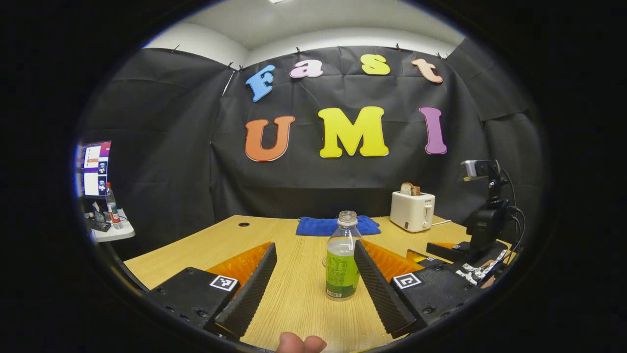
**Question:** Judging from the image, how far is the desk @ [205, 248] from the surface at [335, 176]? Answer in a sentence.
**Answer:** Measured in 3D, the distance from the desk @ [205, 248] to the surface at [335, 176] is 61.8 centimeters.

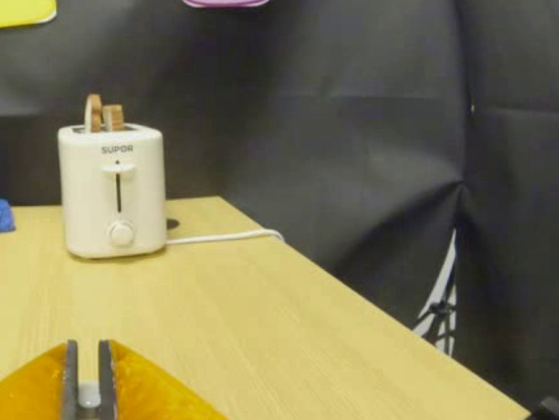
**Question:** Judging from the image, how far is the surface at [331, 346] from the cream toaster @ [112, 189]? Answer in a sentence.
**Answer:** Measured in 3D, the distance from the surface at [331, 346] to the cream toaster @ [112, 189] is 31.0 centimeters.

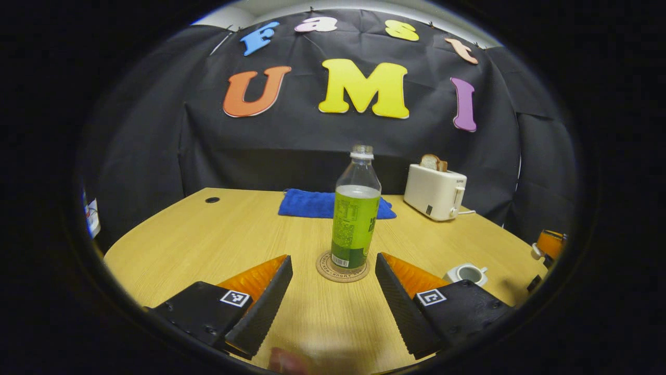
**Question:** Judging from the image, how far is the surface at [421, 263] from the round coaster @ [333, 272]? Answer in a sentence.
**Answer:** Measured in 3D, the distance from the surface at [421, 263] to the round coaster @ [333, 272] is 16.2 centimeters.

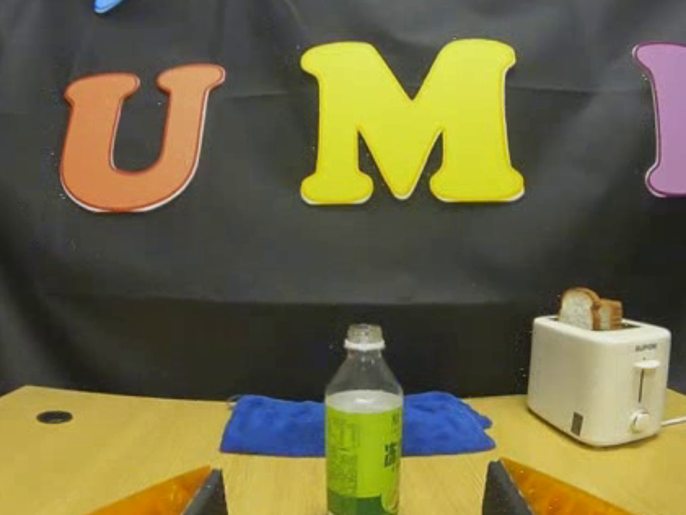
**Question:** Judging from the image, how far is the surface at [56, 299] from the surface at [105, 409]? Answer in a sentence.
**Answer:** Measured in 3D, the distance from the surface at [56, 299] to the surface at [105, 409] is 22.5 centimeters.

